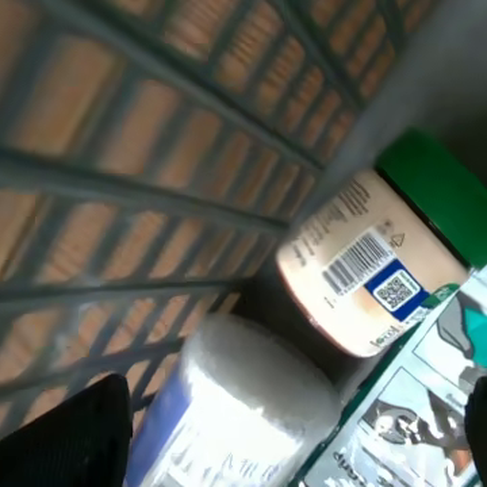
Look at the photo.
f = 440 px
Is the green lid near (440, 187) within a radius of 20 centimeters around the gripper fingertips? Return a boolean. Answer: True
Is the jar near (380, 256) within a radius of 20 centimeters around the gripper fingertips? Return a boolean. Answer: True
